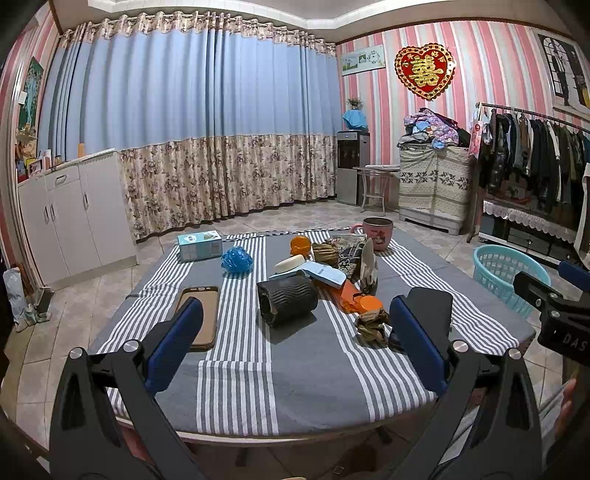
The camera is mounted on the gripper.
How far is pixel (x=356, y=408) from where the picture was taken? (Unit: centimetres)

17.2 centimetres

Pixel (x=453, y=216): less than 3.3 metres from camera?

yes

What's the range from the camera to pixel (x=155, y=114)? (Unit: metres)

1.723 metres

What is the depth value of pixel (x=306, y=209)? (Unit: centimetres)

289.0 centimetres

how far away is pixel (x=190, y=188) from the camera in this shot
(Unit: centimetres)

219.7 centimetres

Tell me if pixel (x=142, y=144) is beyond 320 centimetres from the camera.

no

